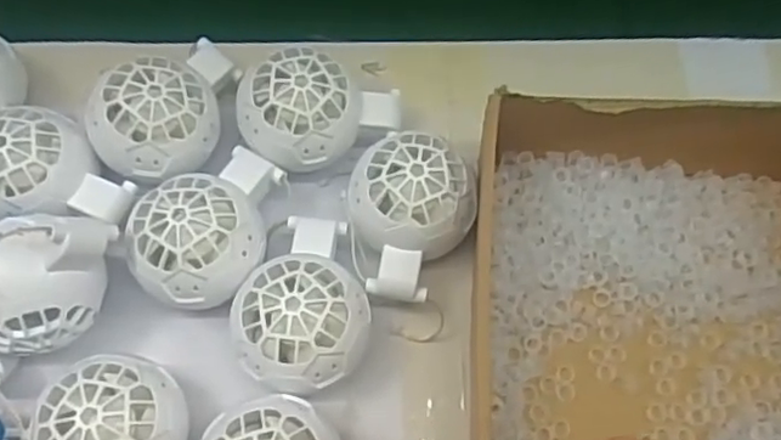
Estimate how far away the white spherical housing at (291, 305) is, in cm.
34.8
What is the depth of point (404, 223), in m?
0.335
